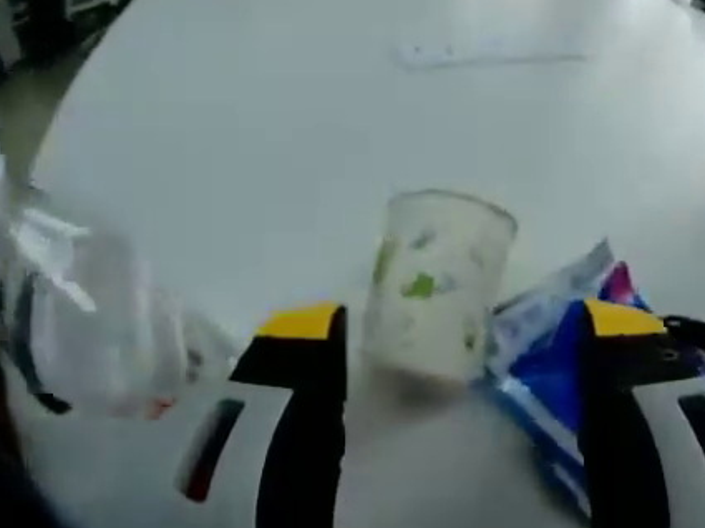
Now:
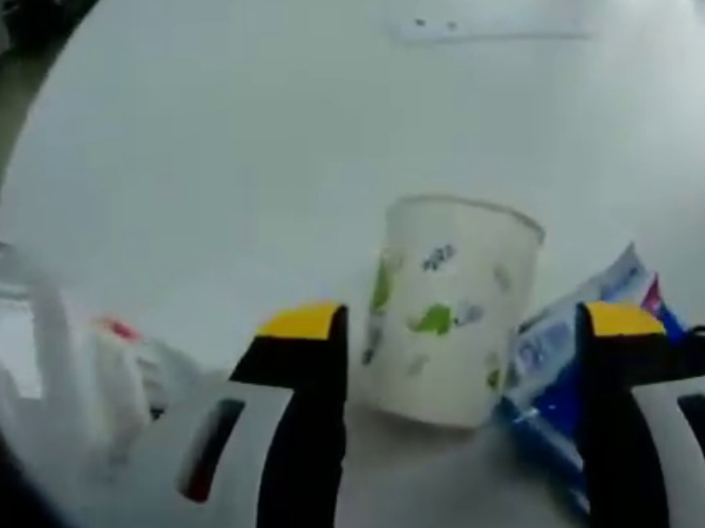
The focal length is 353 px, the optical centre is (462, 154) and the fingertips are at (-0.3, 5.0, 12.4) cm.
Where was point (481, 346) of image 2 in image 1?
[460, 311]
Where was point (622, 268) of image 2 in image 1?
[595, 260]
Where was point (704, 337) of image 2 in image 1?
[675, 327]
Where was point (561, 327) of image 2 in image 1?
[536, 308]
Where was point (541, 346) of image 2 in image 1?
[519, 324]
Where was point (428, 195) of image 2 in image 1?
[422, 189]
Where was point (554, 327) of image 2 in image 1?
[531, 308]
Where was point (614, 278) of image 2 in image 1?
[586, 269]
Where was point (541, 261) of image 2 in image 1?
[513, 248]
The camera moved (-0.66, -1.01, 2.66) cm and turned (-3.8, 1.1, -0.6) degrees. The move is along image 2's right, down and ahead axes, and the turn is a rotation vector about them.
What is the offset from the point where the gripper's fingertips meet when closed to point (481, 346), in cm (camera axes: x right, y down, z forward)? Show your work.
Same point in image 1: (460, 311)
Lens distortion: too large to triangulate
Depth ≈ 9.3 cm
Right of the camera ≈ 0.5 cm
Down from the camera ≈ 5.7 cm
Offset = (right, down, depth) - fingertips = (0.5, 5.7, 9.3) - (-0.3, 5.0, 12.4) = (0.8, 0.7, -3.1) cm
If I closed now, would that point be between the fingertips? maybe
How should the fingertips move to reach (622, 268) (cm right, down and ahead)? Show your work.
Same point in image 1: (595, 260)
Lens distortion: too large to triangulate
Depth ≈ 17.1 cm
Right of the camera ≈ 8.7 cm
Down from the camera ≈ 6.2 cm
Offset = (right, down, depth) - fingertips = (8.7, 6.2, 17.1) - (-0.3, 5.0, 12.4) = (9.0, 1.2, 4.7) cm
If I closed now, would that point be between the fingertips? no
